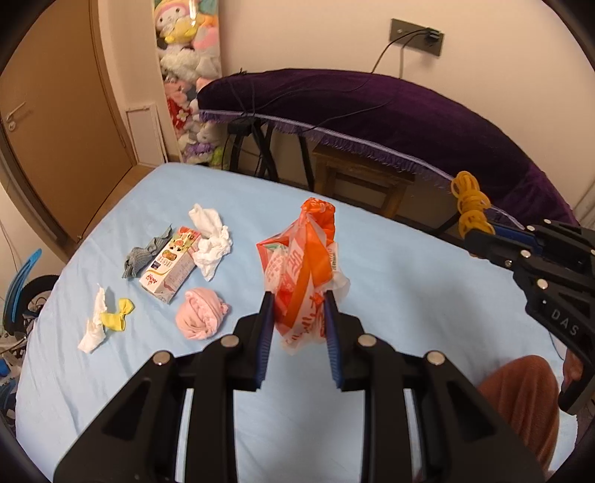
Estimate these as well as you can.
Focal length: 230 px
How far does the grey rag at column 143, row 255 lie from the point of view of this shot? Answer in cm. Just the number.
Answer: 32.6
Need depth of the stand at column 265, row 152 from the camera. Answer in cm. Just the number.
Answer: 65.2
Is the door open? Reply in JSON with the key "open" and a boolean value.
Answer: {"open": false}
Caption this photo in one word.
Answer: Gripping
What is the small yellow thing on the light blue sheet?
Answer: A bow
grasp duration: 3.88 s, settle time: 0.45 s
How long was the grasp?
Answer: 3.88 s
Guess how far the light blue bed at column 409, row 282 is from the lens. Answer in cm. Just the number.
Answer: 33.2
